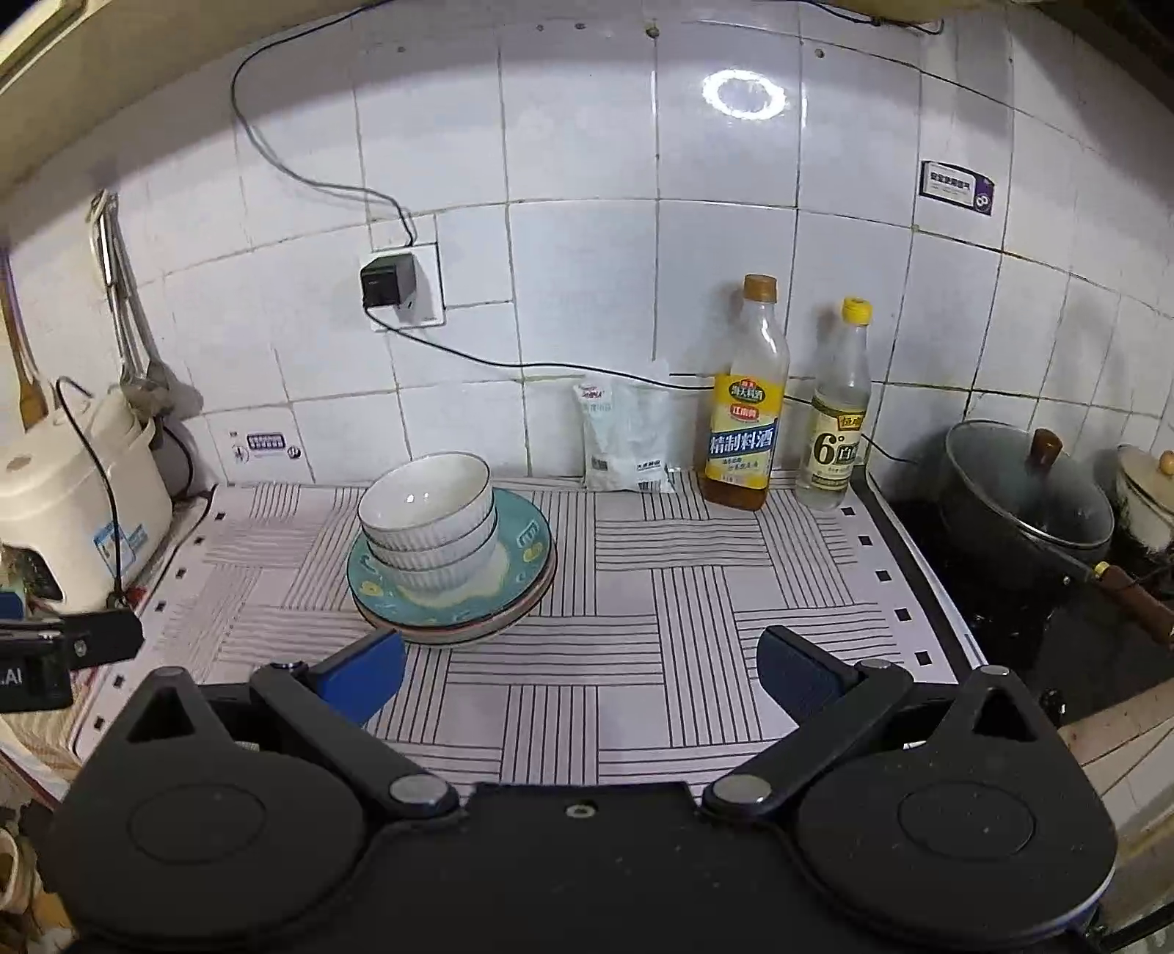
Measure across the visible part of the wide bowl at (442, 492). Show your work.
Physical size ≈ 11.8 cm
Edge pixels: (362, 524), (489, 482)
Size in the image = √((489 − 362)² + (524 − 482)²) = 134 px
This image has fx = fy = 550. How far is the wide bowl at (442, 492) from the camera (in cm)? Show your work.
Distance from the camera = focal length × physical size / size in the image = 550 × 11.8 / 134 = 48.4 cm
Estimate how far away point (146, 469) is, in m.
0.554
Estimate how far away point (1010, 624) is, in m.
0.496
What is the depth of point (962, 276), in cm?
51.3
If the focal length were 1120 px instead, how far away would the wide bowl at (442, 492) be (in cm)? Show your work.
Distance from the camera = focal length × physical size / size in the image = 1120 × 11.8 / 134 = 98.6 cm
